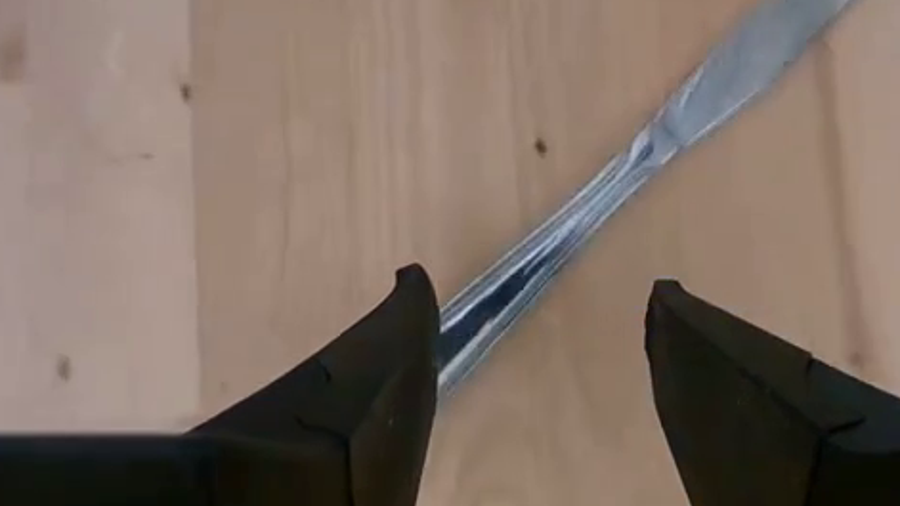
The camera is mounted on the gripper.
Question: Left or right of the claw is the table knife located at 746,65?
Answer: Right

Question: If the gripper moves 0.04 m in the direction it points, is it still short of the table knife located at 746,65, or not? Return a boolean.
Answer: True

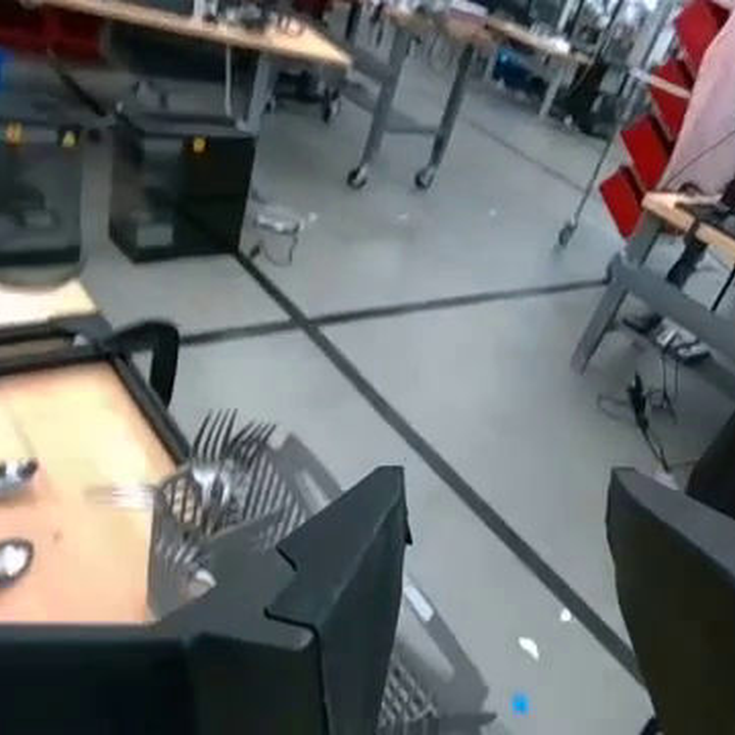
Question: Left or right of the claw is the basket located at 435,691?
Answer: Left

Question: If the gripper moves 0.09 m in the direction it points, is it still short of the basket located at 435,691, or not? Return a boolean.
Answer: True

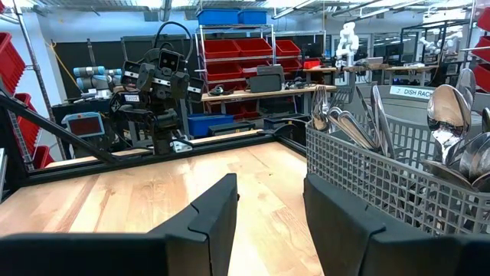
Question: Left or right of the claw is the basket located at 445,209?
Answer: Right

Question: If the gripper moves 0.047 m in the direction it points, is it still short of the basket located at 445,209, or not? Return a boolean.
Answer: True

